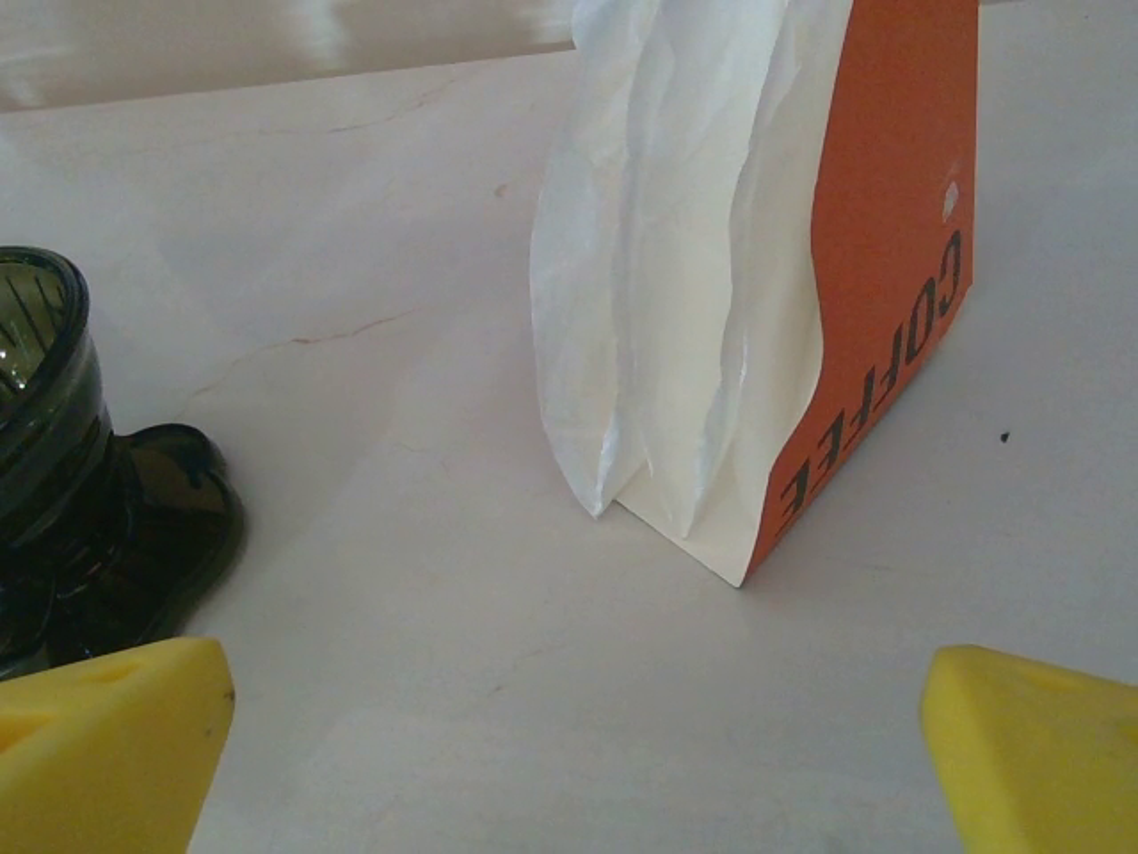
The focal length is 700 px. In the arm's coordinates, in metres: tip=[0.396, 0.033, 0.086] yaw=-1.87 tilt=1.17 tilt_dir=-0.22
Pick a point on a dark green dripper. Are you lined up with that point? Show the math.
Dark green dripper: pixel (73, 481)
Where the gripper would land if lowered straight down: (634, 803)
Gap right in the picture ≈ -0.128 m
Gap up in the picture ≈ 0.062 m
Picture right, in the arm's axes = (cos(yaw), sin(yaw)) = (cos(-1.87), sin(-1.87)) = (-0.295, -0.956)
Picture up, in the arm's axes = (-sin(yaw), cos(yaw)) = (0.956, -0.295)
Move = gap right * picture right + gap up * picture up = -0.128 * (-0.295, -0.956) + 0.062 * (0.956, -0.295) = (0.097, 0.104) m
Target = tip + move = (0.396, 0.033) + (0.097, 0.104) = (0.493, 0.137) m
Length of the move = sqrt(0.097^2 + 0.104^2) = 0.142 m
Lined up (within 0.02 m)? 0.142 >= 0.02, so no
